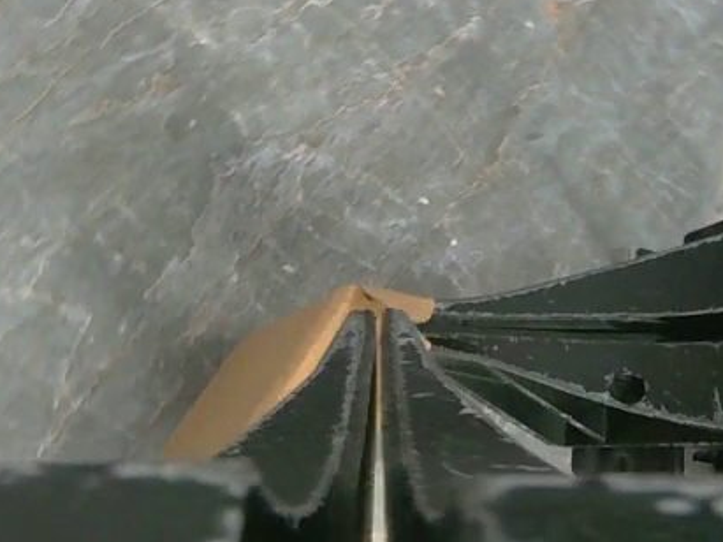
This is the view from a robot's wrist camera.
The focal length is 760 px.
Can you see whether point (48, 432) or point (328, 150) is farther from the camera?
Point (328, 150)
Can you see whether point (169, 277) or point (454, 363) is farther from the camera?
Point (169, 277)
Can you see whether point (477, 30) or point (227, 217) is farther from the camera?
Point (477, 30)
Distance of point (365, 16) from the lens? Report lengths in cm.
About 36.1 centimetres
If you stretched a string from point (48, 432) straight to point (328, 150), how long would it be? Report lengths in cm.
About 16.1 centimetres
